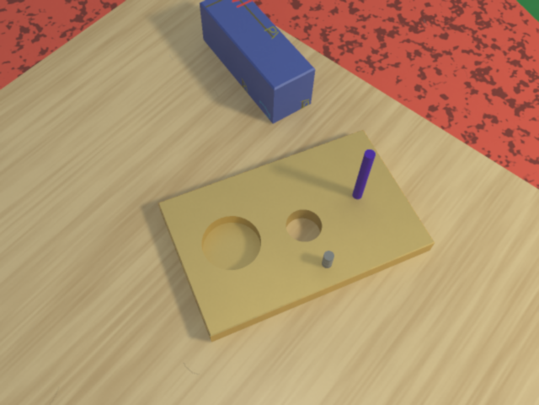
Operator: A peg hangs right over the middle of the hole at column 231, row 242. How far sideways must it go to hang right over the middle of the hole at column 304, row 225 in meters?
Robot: 0.035m
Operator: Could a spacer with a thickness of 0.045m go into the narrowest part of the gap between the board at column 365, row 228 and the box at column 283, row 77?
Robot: nope
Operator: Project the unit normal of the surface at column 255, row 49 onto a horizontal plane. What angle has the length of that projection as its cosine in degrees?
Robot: 90 degrees
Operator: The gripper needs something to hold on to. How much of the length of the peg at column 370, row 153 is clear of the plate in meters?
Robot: 0.035m
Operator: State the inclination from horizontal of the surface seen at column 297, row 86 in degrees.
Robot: 90 degrees
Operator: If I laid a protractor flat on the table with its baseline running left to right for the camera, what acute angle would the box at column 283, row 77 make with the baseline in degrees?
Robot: 56 degrees
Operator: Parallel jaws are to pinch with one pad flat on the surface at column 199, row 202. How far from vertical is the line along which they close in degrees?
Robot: 0 degrees
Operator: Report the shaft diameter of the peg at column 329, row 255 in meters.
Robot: 0.005m
